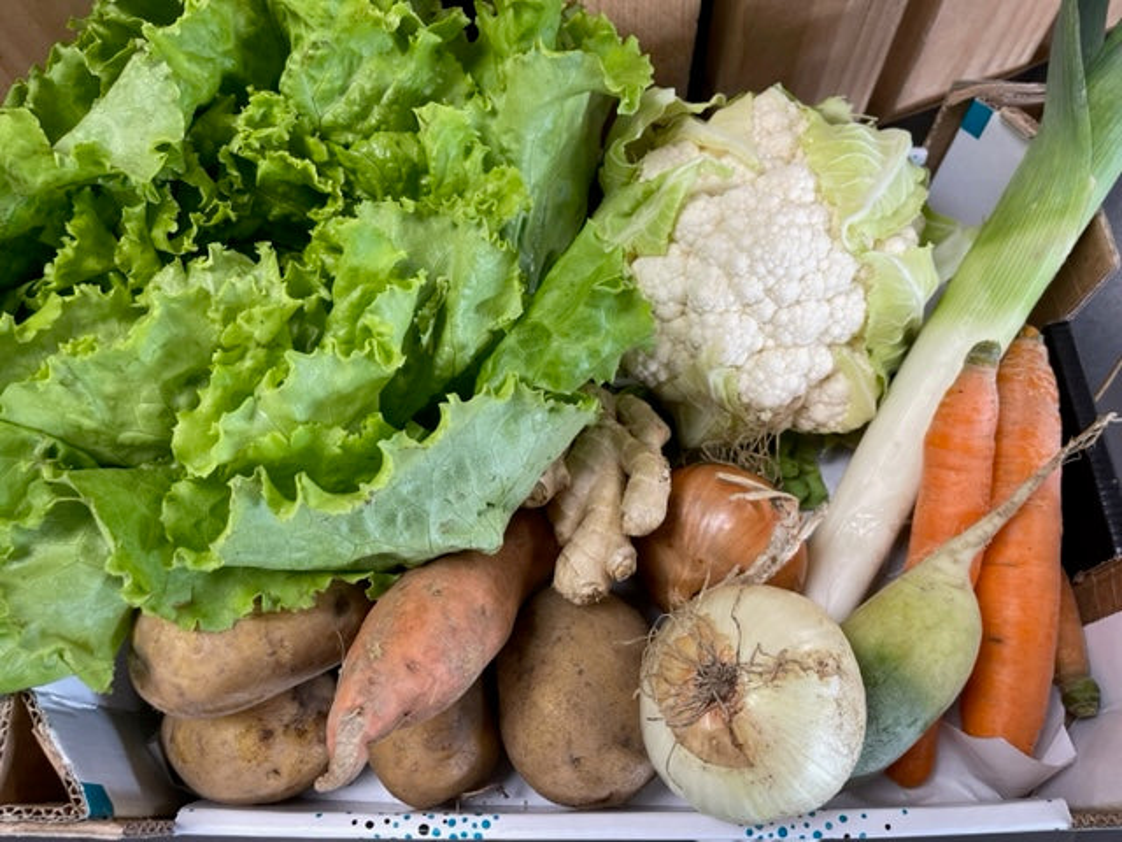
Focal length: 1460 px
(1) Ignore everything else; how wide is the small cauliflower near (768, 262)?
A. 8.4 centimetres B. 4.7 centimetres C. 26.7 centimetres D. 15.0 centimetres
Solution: D
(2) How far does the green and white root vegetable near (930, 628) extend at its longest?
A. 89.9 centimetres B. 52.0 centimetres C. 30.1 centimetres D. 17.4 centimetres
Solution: D
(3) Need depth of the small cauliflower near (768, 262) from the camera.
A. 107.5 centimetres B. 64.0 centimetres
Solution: B
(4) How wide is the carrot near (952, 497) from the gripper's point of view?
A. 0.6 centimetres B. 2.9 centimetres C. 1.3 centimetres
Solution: B
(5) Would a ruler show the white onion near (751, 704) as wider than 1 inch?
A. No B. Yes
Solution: B
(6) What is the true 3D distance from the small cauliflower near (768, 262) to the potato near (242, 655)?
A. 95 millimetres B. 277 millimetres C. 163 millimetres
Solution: B
